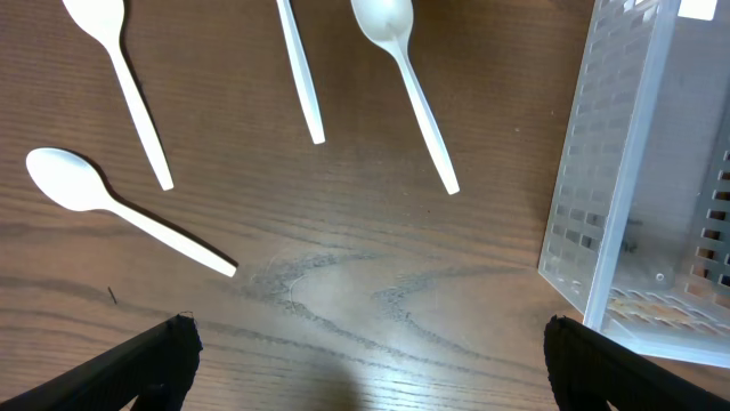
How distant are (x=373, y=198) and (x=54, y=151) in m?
0.231

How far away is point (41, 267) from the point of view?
0.274 metres

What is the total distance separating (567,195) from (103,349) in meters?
0.358

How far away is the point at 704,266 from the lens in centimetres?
26.6

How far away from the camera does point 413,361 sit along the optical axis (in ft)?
0.925

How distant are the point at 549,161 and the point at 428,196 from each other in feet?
0.293

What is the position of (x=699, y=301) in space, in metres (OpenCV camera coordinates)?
(0.232, 0.067, 0.256)

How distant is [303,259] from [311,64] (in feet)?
0.452

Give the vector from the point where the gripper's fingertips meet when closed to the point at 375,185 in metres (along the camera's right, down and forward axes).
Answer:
(0.007, -0.049, 0.169)

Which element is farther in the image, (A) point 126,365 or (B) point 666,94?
(B) point 666,94

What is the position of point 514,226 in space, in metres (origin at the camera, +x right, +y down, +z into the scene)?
(0.107, 0.014, 0.268)

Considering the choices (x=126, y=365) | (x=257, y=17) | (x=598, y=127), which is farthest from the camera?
(x=257, y=17)

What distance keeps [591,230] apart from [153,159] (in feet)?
0.936

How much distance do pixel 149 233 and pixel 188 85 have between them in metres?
0.110

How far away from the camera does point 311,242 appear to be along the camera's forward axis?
0.270 metres

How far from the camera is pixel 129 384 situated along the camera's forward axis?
70 mm

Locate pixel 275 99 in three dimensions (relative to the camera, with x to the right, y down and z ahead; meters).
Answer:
(-0.064, -0.074, 0.257)

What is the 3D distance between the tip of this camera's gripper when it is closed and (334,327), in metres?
0.194

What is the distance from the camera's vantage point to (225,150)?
26.2 centimetres

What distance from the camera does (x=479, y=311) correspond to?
0.276 metres

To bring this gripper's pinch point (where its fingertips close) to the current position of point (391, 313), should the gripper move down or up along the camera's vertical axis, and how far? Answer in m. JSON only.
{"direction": "down", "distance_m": 0.046}

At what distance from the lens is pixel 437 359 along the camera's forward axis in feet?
0.924

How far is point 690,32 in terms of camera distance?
248 millimetres

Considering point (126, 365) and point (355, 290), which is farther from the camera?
point (355, 290)

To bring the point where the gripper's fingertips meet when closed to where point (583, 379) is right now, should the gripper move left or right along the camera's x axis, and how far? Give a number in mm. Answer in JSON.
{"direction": "right", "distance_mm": 47}

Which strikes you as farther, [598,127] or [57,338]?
[57,338]

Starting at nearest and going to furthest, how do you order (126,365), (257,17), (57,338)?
(126,365), (257,17), (57,338)
